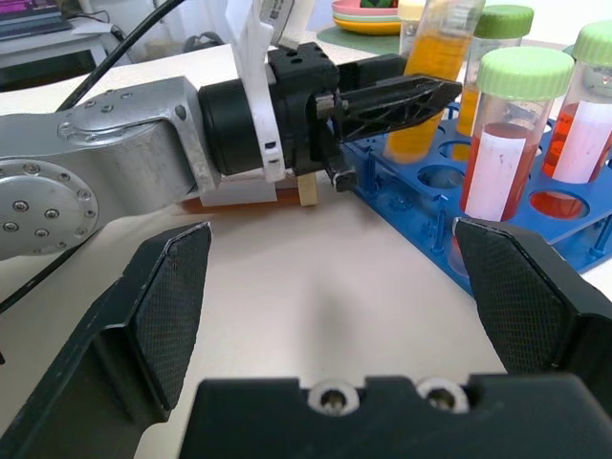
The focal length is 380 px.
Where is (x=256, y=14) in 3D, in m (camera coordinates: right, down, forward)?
(-0.019, -0.089, 0.156)

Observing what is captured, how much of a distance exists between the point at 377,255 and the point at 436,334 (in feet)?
0.205

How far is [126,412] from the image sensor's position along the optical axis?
6.5 cm

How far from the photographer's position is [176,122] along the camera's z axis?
0.554 feet

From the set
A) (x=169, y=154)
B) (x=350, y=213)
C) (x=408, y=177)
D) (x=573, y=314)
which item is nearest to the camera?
(x=573, y=314)

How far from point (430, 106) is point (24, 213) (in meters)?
0.202

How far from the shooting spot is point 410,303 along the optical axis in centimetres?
20.1

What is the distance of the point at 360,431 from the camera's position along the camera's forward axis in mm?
42

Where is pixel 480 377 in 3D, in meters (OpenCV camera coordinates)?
(0.023, 0.019, 0.048)

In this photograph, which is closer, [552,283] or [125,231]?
[552,283]

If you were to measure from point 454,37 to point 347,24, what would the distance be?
0.512 m

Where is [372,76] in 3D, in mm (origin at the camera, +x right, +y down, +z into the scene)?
(46, -102, 249)

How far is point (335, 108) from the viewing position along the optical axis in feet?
0.598

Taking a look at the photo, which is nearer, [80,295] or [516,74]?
[516,74]

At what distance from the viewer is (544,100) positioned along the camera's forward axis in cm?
14.3

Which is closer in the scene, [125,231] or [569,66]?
[569,66]

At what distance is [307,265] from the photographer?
23.1cm

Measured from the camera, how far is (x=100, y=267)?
245 millimetres

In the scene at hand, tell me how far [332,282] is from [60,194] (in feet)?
0.466

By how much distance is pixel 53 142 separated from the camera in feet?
0.529

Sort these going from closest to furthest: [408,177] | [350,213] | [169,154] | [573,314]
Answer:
[573,314]
[169,154]
[408,177]
[350,213]

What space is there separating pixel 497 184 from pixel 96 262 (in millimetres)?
243

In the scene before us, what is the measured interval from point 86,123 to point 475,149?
0.174 m
